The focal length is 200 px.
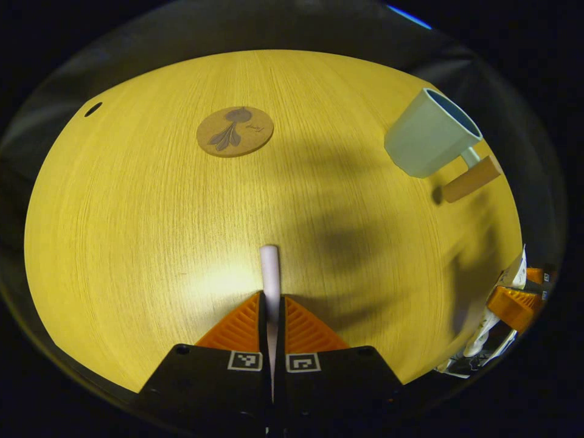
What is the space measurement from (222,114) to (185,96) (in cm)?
9.6

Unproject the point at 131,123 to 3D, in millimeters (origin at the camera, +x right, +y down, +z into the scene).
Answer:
(-225, -159, 173)

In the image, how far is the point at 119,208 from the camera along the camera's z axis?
140 mm

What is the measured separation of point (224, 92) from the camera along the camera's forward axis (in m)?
0.197

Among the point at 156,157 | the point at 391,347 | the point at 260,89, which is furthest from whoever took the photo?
the point at 260,89

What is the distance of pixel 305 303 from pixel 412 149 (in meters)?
0.189

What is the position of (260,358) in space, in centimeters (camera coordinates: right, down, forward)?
(-1.2, 6.7, 6.2)

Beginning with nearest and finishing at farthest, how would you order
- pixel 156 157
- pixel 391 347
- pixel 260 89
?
pixel 391 347, pixel 156 157, pixel 260 89

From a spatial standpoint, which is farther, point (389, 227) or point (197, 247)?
point (389, 227)

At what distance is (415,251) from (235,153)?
0.202 metres

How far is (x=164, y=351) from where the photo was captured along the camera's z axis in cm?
10.8

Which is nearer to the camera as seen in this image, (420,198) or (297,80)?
(420,198)

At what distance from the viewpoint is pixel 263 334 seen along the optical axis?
89 mm

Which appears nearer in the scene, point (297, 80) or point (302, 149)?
point (302, 149)

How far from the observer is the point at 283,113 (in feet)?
0.625

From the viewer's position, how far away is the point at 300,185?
166 millimetres

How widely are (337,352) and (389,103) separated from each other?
0.344 m

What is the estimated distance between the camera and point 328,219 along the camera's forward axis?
6.28 inches

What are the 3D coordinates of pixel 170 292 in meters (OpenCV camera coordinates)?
(-0.099, 0.069, 0.127)

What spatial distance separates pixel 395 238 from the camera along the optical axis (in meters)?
0.162

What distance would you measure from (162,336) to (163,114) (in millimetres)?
290

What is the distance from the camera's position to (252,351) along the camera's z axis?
0.235 ft

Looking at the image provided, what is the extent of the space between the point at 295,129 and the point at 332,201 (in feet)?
0.313
